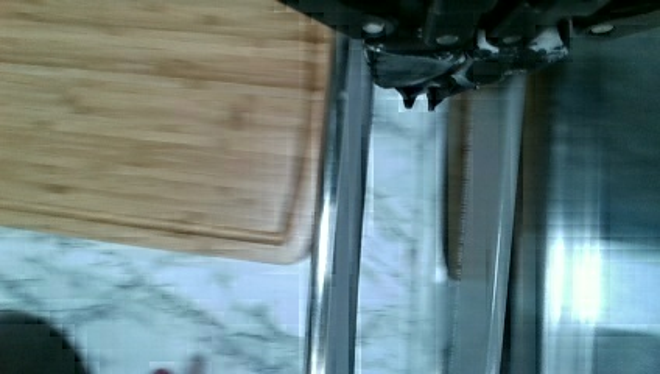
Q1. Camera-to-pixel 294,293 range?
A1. 37.4 centimeters

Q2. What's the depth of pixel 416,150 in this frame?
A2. 36.5 centimeters

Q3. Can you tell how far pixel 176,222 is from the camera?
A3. 37.2 centimeters

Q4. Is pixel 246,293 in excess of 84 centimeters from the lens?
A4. No

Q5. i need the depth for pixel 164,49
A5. 37.9 centimeters

